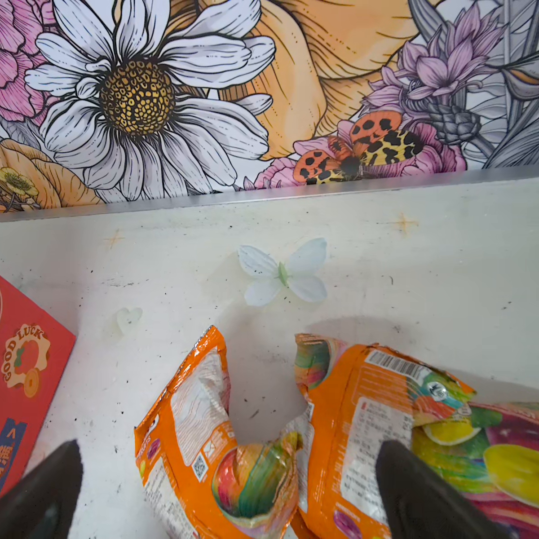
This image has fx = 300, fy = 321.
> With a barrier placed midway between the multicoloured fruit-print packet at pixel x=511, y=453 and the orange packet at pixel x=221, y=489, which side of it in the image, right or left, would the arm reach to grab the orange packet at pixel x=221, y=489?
left
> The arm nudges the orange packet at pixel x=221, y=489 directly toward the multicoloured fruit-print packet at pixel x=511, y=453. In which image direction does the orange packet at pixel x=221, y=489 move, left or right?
right
